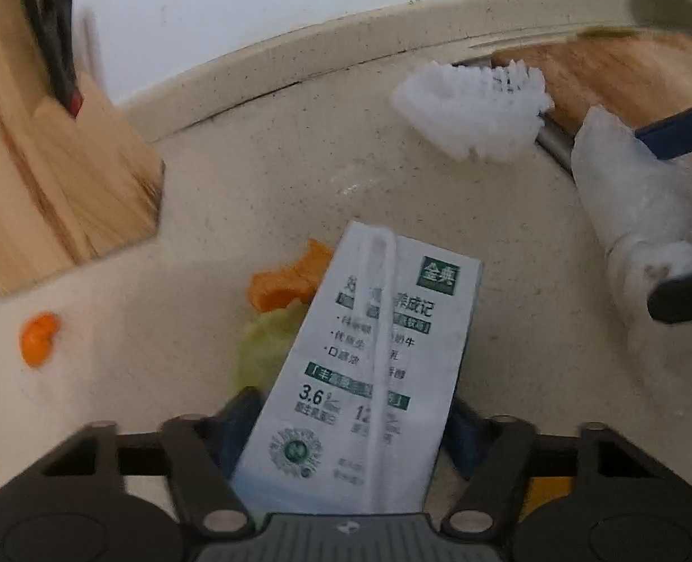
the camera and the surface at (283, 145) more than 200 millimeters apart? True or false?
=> True
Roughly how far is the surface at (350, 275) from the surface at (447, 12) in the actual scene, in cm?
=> 28.2 centimeters
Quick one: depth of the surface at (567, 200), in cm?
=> 20.8 centimeters
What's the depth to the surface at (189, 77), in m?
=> 0.271 meters
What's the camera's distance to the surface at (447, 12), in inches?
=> 11.5 inches
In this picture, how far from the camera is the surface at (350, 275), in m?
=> 0.144 meters
